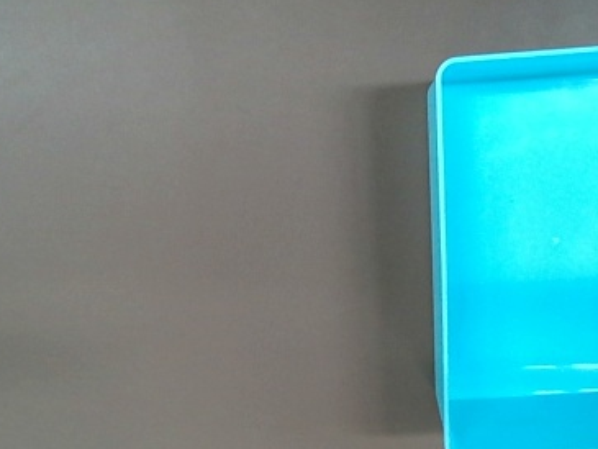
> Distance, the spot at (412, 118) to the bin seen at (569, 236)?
7.1 in
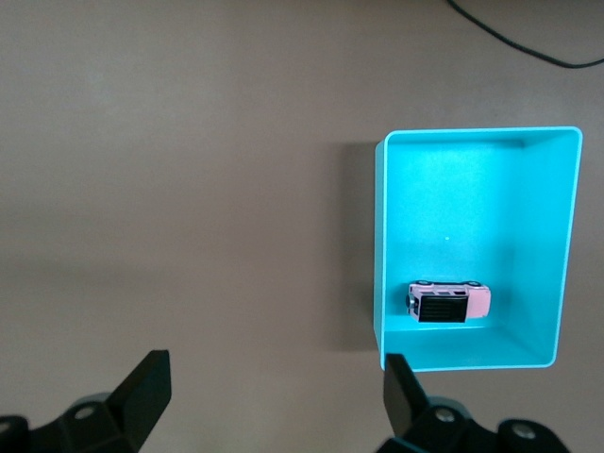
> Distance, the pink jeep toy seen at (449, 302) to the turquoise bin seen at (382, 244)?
5.9 in
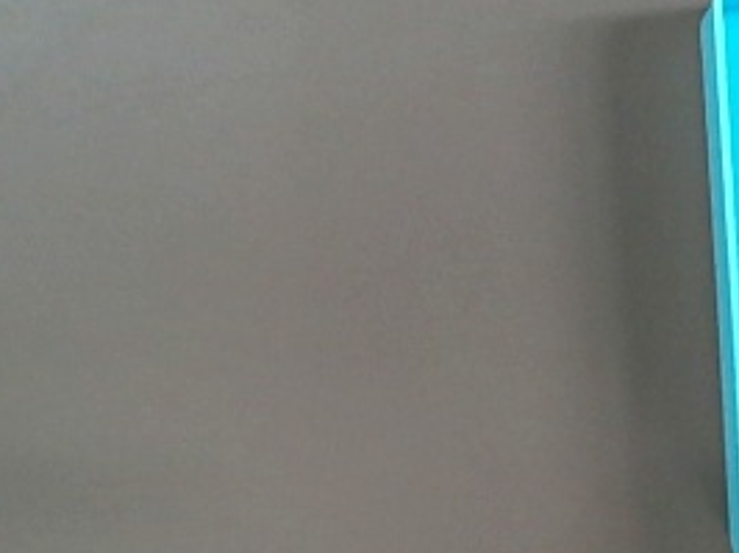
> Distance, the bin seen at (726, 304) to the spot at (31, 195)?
14.7 in
